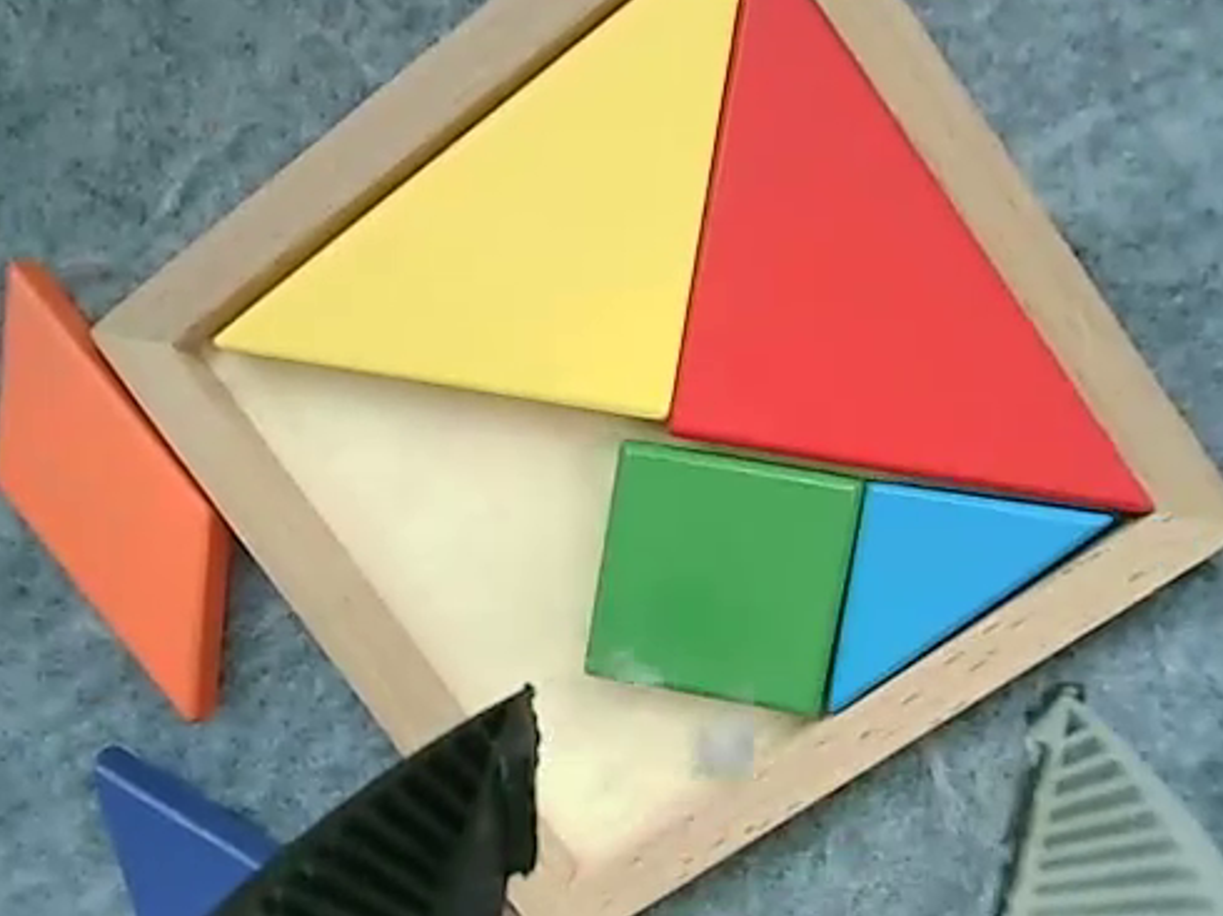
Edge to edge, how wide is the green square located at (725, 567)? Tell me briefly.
Just about 0.03 metres.

